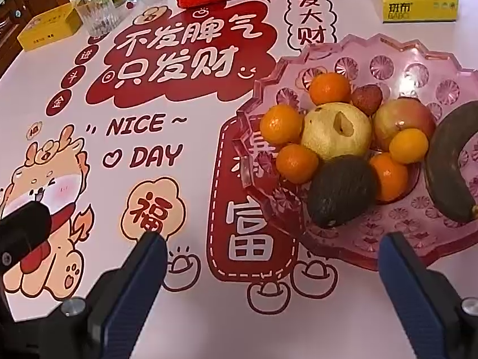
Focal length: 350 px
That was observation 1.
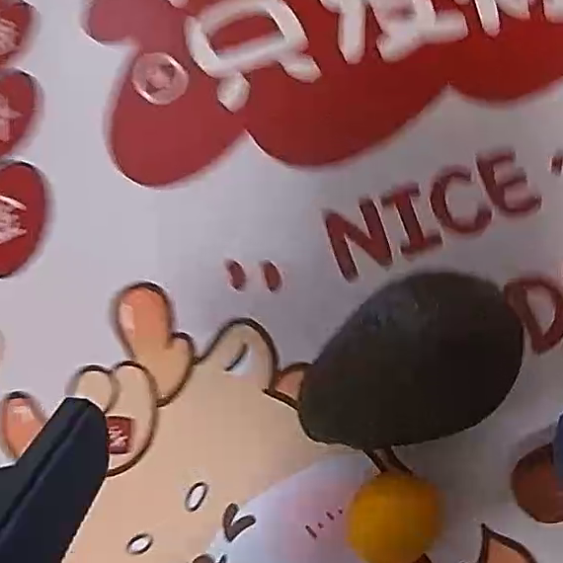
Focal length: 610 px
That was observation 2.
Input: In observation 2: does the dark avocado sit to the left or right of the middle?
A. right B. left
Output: A
